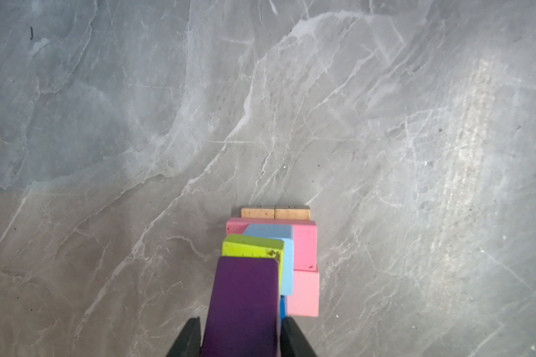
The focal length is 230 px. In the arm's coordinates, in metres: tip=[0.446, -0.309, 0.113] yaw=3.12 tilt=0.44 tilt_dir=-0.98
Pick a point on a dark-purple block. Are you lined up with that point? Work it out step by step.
Dark-purple block: pixel (240, 326)
Going straight down, the gripper lands at: (239, 333)
Error right in the image ≈ 0.001 m
Error up in the image ≈ 0.005 m
Image right, in the arm's axes = (cos(yaw), sin(yaw)) = (cos(3.12), sin(3.12)) = (-1.000, 0.022)
Image up, in the arm's axes = (-sin(yaw), cos(yaw)) = (-0.022, -1.000)
Move = error right × image right + error up × image up = 0.001 × (-1.000, 0.022) + 0.005 × (-0.022, -1.000) = (-0.001, -0.005) m
Goal = tip + move = (0.446, -0.309) + (-0.001, -0.005) = (0.445, -0.314) m
Length of the move = √((-0.001)² + (-0.005)²) = 0.005 m
Lined up (within 0.02 m)? 0.005 < 0.02, so yes
